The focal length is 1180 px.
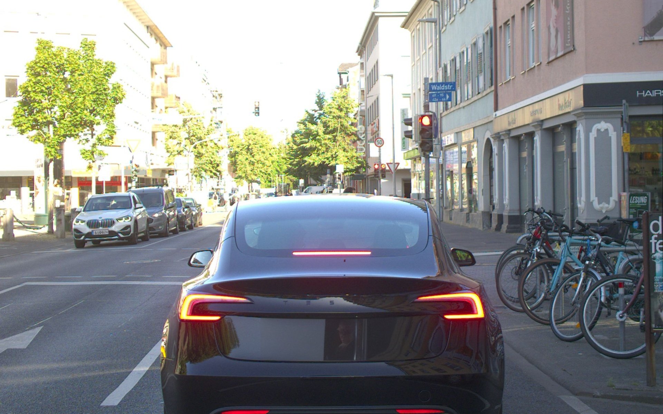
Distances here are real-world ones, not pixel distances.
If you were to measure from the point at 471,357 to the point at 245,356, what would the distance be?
1.09 metres

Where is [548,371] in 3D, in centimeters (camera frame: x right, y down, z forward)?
(182, 139, 983)

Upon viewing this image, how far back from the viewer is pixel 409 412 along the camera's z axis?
568 centimetres

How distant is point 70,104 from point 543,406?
37560 mm

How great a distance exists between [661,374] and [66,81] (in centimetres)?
3755

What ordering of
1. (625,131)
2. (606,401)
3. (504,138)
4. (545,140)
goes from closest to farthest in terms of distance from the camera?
(606,401), (625,131), (545,140), (504,138)

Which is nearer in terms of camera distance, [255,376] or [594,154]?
[255,376]

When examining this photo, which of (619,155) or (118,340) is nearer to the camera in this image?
(118,340)

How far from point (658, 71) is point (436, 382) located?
22543mm

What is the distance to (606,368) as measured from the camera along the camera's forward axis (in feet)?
32.2

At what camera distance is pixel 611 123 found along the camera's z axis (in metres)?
27.1

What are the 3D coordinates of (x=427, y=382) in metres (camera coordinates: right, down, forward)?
(0.47, 0.85, 5.66)

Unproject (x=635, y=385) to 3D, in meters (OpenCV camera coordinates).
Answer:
(2.32, 1.37, 8.95)

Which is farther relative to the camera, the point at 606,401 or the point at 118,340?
the point at 118,340

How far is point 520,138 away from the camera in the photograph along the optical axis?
37194mm

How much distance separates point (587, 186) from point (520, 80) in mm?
7712

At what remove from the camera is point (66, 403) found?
8.50 metres

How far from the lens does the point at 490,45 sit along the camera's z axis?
4235cm

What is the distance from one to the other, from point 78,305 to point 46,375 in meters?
5.89

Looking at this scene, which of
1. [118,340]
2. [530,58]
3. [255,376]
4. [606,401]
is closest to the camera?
[255,376]

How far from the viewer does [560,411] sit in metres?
8.05

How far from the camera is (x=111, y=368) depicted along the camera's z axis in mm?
9939

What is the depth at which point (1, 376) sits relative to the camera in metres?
9.51
